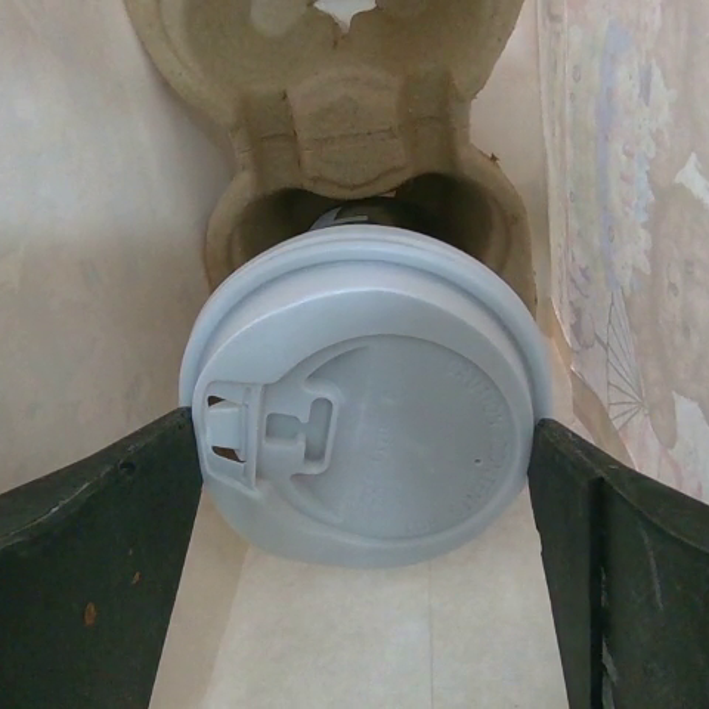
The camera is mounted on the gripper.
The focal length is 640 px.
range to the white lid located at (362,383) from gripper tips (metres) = 0.02
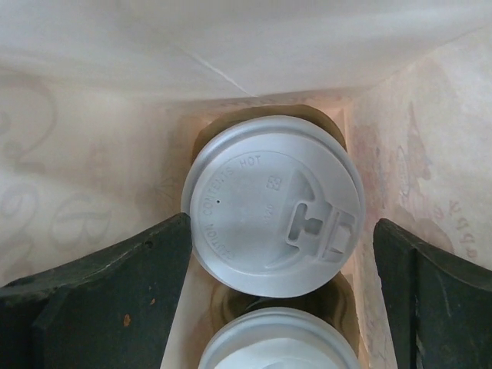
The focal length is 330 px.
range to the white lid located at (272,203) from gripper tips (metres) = 0.01
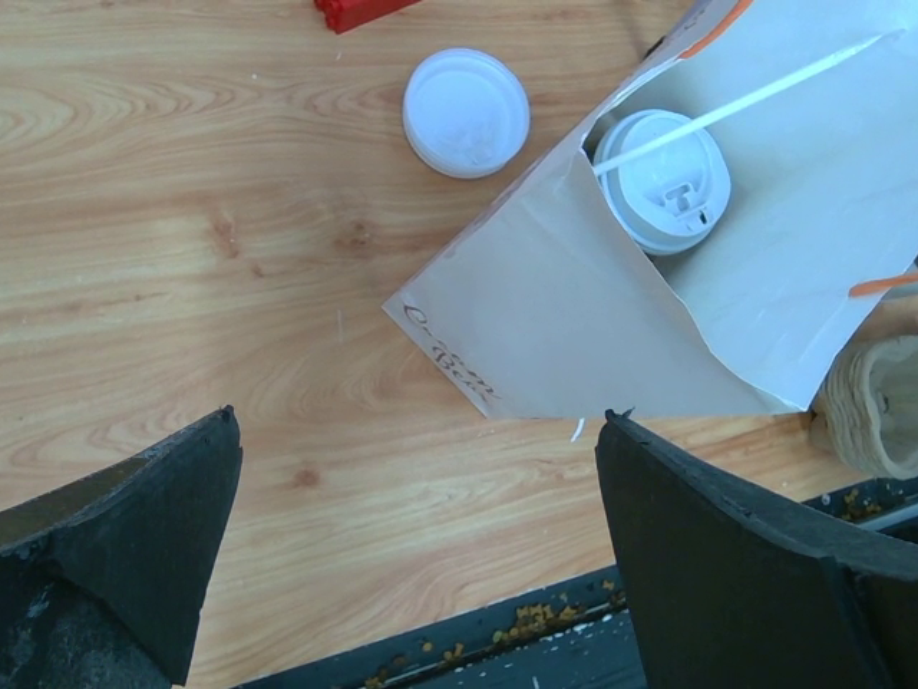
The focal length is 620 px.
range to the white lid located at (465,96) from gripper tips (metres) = 0.36
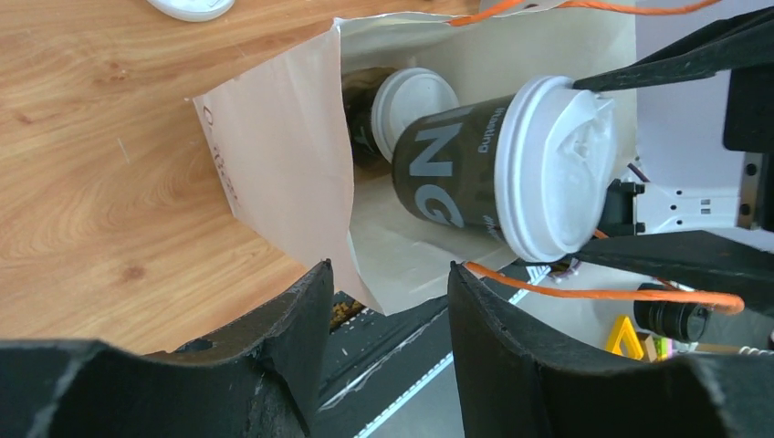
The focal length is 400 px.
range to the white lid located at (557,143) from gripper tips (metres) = 0.09
